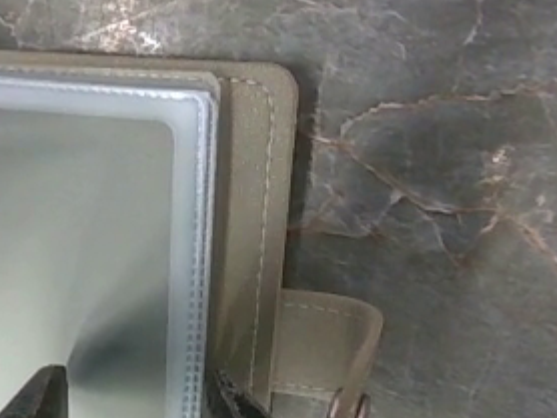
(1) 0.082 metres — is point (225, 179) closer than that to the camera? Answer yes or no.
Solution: no
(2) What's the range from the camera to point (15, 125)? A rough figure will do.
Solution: 14 centimetres
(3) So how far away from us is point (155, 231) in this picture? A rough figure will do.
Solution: 14 centimetres
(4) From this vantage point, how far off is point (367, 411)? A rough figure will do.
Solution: 15 centimetres
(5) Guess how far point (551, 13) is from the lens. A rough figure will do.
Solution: 13 centimetres
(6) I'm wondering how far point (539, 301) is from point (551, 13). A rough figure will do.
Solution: 5 centimetres
